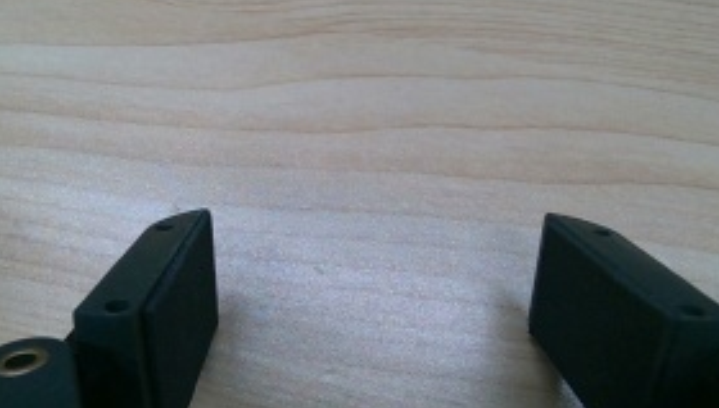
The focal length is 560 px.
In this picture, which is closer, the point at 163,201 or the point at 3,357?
the point at 3,357

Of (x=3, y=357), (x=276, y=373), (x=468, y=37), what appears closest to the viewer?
(x=3, y=357)

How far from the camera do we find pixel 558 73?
0.483ft

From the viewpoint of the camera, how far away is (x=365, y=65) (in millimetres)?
144

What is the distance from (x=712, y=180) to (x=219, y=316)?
11.5 centimetres

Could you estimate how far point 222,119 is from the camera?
13.3cm

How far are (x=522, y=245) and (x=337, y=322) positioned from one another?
0.142 ft

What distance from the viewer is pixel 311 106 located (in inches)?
5.36

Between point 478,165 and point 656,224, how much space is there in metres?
0.040

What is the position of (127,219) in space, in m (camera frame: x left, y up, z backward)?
(0.050, -0.003, -0.117)

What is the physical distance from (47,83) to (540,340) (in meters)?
0.128

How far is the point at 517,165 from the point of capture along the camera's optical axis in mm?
132

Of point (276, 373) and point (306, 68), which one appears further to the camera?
point (306, 68)

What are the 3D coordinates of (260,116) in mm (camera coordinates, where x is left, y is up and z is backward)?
(24, 21, -134)

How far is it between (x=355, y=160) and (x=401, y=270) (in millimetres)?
29

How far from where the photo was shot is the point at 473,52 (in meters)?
0.149

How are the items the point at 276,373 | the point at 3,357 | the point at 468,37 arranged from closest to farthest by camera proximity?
the point at 3,357 → the point at 276,373 → the point at 468,37

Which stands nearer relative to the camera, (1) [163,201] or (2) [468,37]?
(1) [163,201]

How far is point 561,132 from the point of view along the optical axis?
0.138 metres

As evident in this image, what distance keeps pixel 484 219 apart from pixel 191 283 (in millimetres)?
69

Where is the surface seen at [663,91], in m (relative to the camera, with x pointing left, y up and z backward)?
(-0.077, 0.028, -0.146)

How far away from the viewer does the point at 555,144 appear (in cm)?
13.6

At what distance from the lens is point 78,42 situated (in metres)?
0.143
